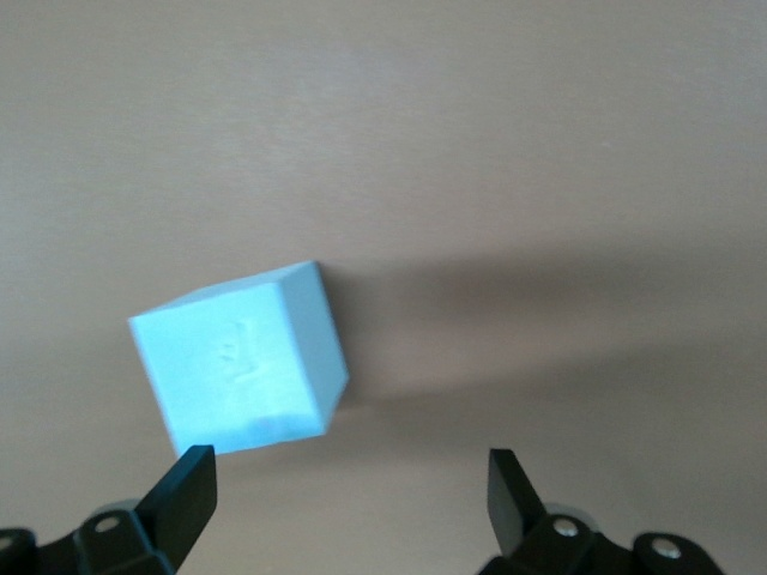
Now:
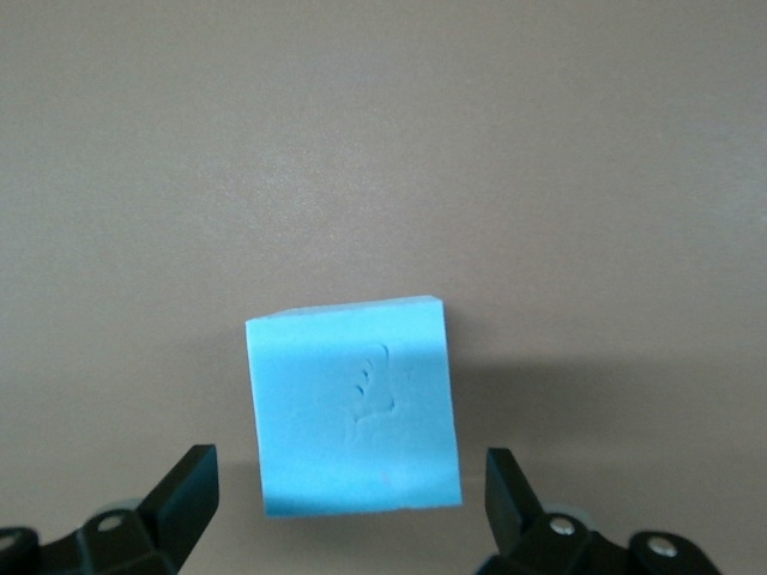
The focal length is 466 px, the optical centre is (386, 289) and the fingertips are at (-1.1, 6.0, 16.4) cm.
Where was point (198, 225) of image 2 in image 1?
[113, 228]
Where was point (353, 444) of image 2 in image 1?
[231, 400]
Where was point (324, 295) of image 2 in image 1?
[228, 271]
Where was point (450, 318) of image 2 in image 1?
[332, 275]
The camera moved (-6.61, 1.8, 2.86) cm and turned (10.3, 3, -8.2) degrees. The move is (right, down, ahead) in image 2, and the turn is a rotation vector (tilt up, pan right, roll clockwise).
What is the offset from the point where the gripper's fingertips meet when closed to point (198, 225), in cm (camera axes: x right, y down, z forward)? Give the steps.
Match in image 1: (113, 228)
Lens distortion: small
Corrected for the turn = (113, 228) rotated by (-10.3, -3, 8.2) degrees = (89, 271)
Shift in x = 89 - 198 = -109 px
Pixels from centre = 89 - 386 = -297 px
Depth = (focal length * move right - pixels from centre * move ahead) / shift = (466 * (-6.61) - (-297) * 2.86) / (-109) = (-3080.26 - (-849.42)) / (-109) = -2230.84 / (-109) = 20.5 cm
Right of the camera = (x - centre x) * depth / focal length = (198 - 386) * 20.5 / 466 = -8.3 cm
Down from the camera = (y - centre y) * depth / focal length = (225 - 289) * 20.5 / 466 = -2.8 cm
Offset = (right, down, depth) - fingertips = (-8.3, -2.8, 20.5) - (-1.1, 6.0, 16.4) = (-7.2, -8.8, 4.1) cm
Is that point where the fingertips would close? no
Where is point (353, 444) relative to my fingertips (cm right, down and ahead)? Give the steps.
Match in image 1: (231, 400)
Lens distortion: small
Corrected for the turn = (231, 400) rotated by (-10.3, -3, 8.2) degrees = (172, 469)
Shift in x = 172 - 353 = -181 px
Pixels from centre = 172 - 386 = -214 px
Depth = (focal length * move right - pixels from centre * move ahead) / shift = (466 * (-6.61) - (-214) * 2.86) / (-181) = (-3080.26 - (-612.04)) / (-181) = -2468.22 / (-181) = 13.6 cm
Right of the camera = (x - centre x) * depth / focal length = (353 - 386) * 13.6 / 466 = -1.0 cm
Down from the camera = (y - centre y) * depth / focal length = (444 - 289) * 13.6 / 466 = 4.5 cm
Offset = (right, down, depth) - fingertips = (-1.0, 4.5, 13.6) - (-1.1, 6.0, 16.4) = (0.1, -1.5, -2.8) cm
Is that point where the fingertips would close? maybe
